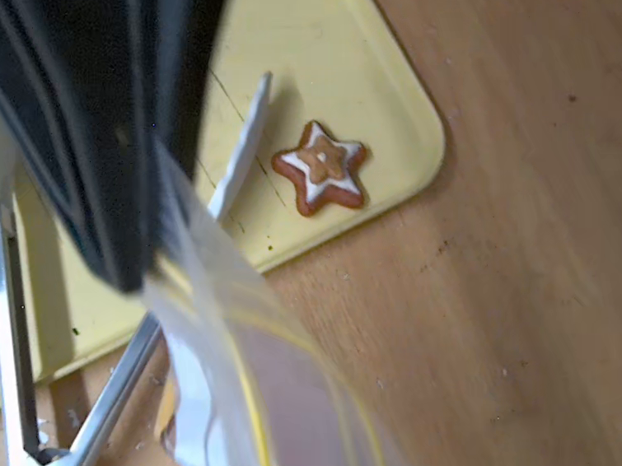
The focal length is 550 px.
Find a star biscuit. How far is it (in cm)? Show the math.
Location: (324, 168)
Endpoints: (303, 132), (350, 208)
Size in the image = sqrt((350 - 303)**2 + (208 - 132)**2) = 89 px
Physical size ~ 4.6 cm
Distance = focal length * physical size / size in the image = 550 * 4.6 / 89 = 28.4 cm
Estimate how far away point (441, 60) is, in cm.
33.4
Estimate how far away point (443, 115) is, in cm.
32.5
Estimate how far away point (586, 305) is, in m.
0.31
